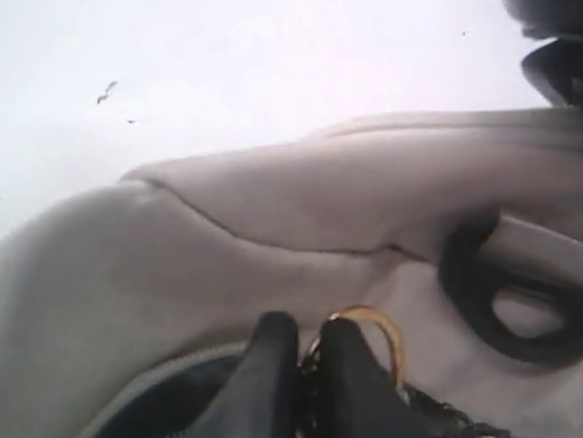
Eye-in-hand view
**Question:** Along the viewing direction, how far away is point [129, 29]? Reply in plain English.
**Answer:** Around 12.7 inches.

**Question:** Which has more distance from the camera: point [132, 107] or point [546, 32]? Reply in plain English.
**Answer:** Probably point [132, 107].

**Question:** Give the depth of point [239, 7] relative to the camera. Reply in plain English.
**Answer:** Roughly 13.7 inches.

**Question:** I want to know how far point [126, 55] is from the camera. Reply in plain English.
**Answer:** About 12.5 inches.

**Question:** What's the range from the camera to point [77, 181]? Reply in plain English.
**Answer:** It's roughly 11.4 inches from the lens.

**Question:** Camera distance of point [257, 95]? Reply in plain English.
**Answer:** 13.1 inches, roughly.

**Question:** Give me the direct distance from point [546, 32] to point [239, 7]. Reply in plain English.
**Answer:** About 9.1 inches apart.

